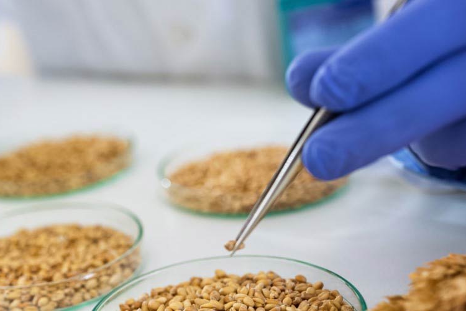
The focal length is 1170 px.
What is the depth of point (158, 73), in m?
0.86
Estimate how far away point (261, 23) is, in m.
0.76
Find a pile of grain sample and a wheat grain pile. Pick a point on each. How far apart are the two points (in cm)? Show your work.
Pile of grain sample: at (241, 183), depth ≈ 56.4 cm
Wheat grain pile: at (52, 167), depth ≈ 64.6 cm
Gap in the image plane ≈ 9.6 cm
Depth gap = 64.6 - 56.4 = 8.2 cm
Distance = sqrt(gap in the image plane^2 + depth gap^2) = sqrt(9.6^2 + 8.2^2) = 12.6 cm
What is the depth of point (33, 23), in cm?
91.2
